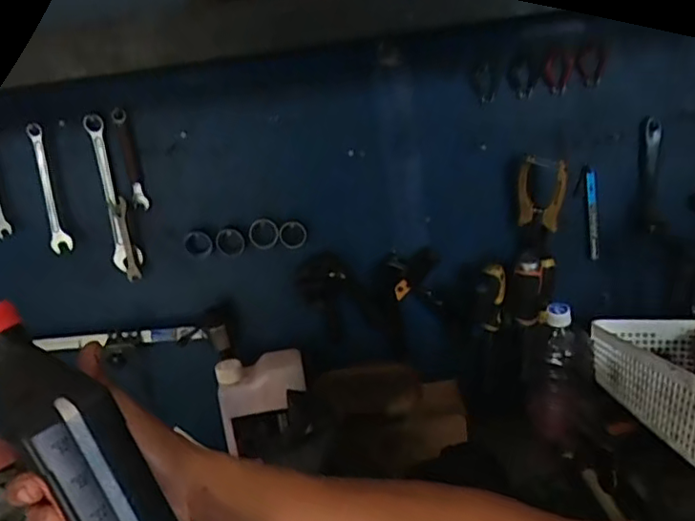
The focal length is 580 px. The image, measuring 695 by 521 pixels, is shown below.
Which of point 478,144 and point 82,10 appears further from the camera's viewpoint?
point 478,144

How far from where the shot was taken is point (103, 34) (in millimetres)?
579

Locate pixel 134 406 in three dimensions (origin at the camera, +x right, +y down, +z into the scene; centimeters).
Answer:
(-14.8, 10.2, 40.5)

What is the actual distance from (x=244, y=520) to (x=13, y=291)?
626 mm

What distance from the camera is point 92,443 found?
0.319 metres

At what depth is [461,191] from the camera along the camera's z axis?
789mm

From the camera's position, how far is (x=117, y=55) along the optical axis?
0.586 m

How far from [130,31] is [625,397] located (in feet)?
2.251

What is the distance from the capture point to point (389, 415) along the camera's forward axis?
792mm

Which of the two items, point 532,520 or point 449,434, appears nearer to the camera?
point 532,520

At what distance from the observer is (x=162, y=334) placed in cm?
85.2

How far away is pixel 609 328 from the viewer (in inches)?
30.57

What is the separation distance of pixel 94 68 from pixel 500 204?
523 mm

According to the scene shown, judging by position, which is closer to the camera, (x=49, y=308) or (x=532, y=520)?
(x=532, y=520)

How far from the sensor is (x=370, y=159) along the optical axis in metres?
0.813

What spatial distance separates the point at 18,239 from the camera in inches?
32.62

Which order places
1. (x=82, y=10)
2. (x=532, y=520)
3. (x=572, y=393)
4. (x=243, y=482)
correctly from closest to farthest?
(x=532, y=520), (x=243, y=482), (x=82, y=10), (x=572, y=393)

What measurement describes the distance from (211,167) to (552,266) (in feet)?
1.681

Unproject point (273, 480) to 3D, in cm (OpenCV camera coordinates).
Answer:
(-5.2, 15.6, 41.2)

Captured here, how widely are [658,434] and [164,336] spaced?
64.6cm

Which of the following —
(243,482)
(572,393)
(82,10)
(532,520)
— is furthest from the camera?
(572,393)

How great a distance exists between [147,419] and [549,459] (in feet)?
1.868

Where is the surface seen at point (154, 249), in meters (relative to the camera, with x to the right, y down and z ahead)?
(-0.280, -0.016, 0.844)
